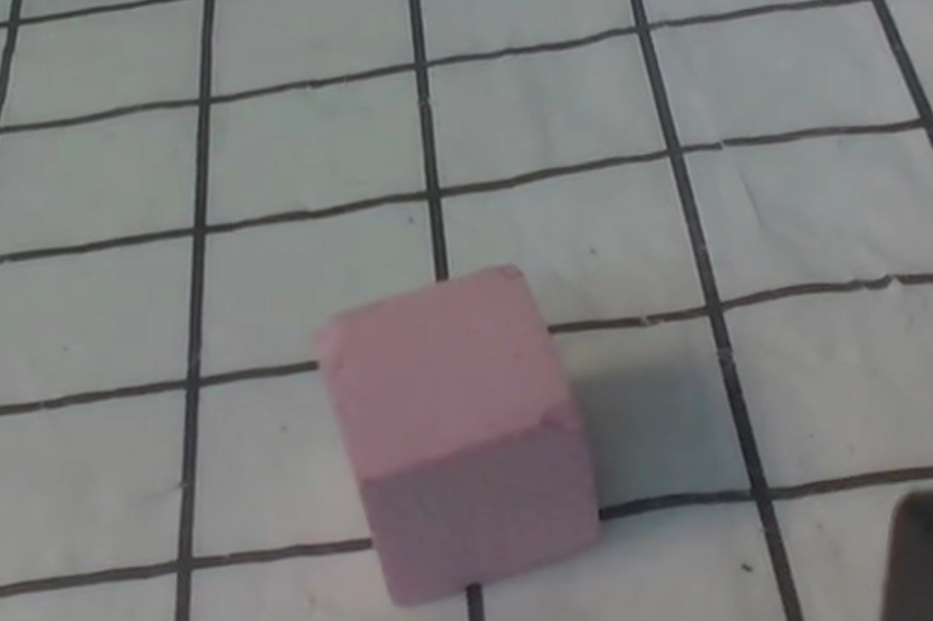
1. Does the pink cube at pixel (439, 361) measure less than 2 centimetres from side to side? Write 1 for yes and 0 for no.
0
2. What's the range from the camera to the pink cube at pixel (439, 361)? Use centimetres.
It's about 25.6 centimetres away.
